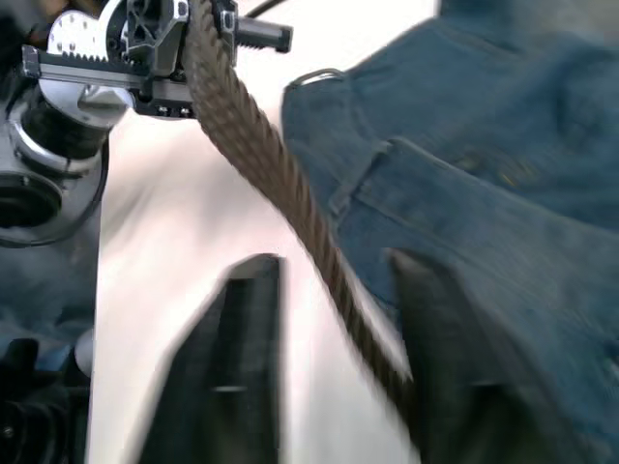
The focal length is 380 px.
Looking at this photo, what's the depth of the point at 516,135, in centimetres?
Maybe 23.1 cm.
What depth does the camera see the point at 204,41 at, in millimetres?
Close to 106 mm.
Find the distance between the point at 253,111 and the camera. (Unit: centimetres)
9.6 cm or so.
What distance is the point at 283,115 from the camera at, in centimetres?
34.6 cm from the camera.
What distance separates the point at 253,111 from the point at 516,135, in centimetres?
Straight line: 19.8 cm.
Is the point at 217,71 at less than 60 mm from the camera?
No
